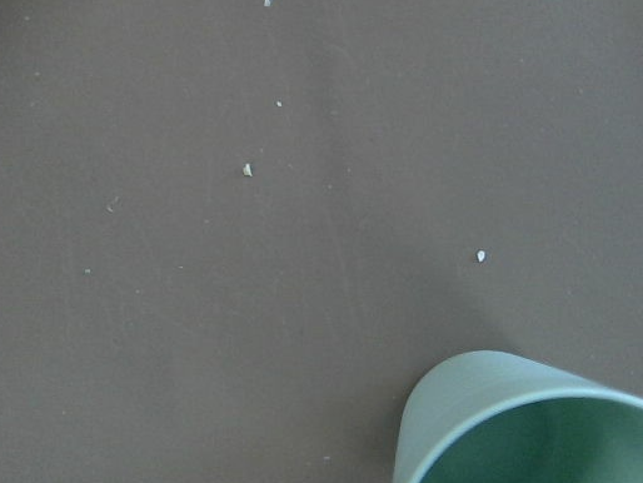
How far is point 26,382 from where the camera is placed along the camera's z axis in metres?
0.211

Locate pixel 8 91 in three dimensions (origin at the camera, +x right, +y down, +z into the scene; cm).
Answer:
(-11.1, -5.3, 20.8)

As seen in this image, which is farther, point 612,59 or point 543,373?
point 612,59

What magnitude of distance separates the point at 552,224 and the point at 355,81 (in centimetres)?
8.4

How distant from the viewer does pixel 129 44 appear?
0.673 ft

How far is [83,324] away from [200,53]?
0.105 m

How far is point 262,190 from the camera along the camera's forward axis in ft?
0.672

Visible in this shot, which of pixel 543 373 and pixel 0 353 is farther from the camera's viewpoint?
pixel 0 353

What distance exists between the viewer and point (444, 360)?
0.203m

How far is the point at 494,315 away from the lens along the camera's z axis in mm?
202

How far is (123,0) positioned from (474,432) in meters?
0.194

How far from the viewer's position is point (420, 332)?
0.204m

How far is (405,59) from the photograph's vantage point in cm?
20.1

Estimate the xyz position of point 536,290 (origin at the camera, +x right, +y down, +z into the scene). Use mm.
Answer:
(74, 17, 201)

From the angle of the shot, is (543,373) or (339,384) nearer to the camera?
(543,373)

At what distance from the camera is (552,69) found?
0.199 meters

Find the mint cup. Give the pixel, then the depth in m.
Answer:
[547, 471], 0.195 m

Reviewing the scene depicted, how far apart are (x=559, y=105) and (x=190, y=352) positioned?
155 mm
